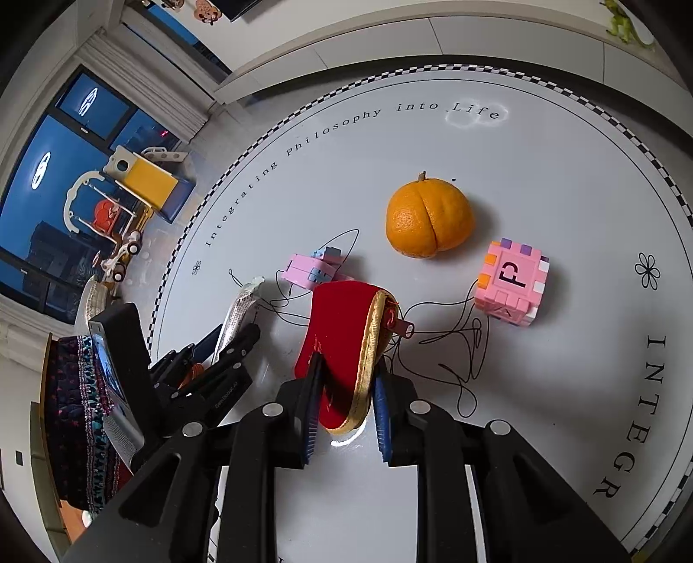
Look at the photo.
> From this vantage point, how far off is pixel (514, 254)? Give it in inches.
Pixel (514, 254) sits about 5.1in away.
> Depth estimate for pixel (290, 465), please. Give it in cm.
6.3cm from the camera.
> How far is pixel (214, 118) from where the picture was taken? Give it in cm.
237.5cm or so.
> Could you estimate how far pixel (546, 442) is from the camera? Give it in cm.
11.4cm.
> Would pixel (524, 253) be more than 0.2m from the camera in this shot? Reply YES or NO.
NO.
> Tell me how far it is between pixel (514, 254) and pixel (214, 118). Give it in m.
About 3.467m apart.
